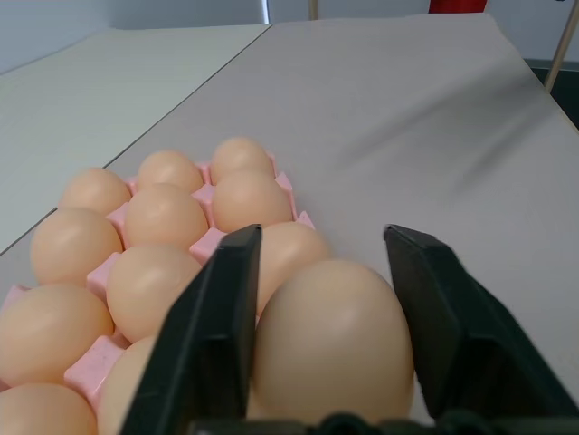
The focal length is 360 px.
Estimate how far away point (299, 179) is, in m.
0.249
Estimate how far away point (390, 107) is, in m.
0.327
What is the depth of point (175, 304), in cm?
6.9
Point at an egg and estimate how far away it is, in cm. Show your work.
Position in the image: (334, 343)
Edges: (257, 335), (411, 348)
Size in the image = sqrt((411 - 257)**2 + (348 - 335)**2) = 155 px
Real size ~ 3.3 cm
Distance = focal length * real size / size in the image = 360 * 3.3 / 155 = 7.7 cm
